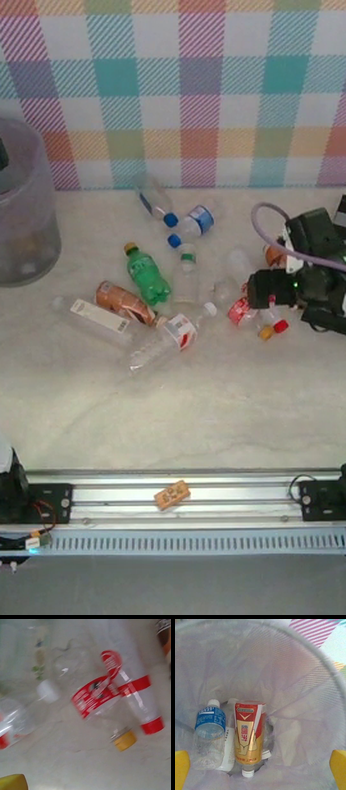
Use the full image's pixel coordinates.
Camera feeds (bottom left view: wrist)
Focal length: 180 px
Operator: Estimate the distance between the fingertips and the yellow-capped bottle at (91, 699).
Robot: approx 134 mm
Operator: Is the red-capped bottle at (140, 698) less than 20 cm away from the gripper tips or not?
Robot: Yes
